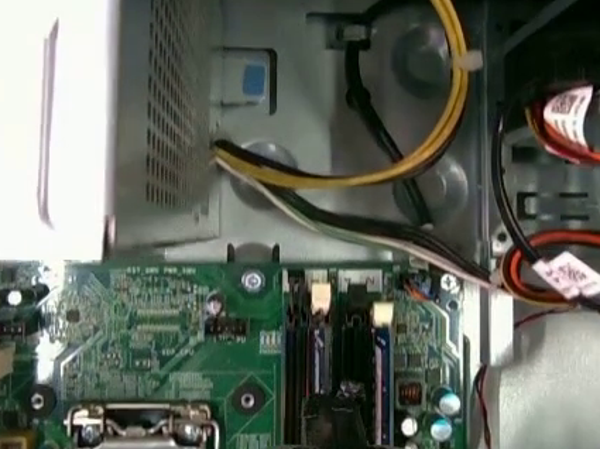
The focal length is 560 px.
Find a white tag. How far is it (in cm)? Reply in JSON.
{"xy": [566, 110], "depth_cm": 15.6}
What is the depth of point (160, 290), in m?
0.204
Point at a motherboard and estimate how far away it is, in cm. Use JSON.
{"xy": [17, 393], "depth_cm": 19.9}
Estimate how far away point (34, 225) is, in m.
0.065
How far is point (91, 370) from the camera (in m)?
0.201
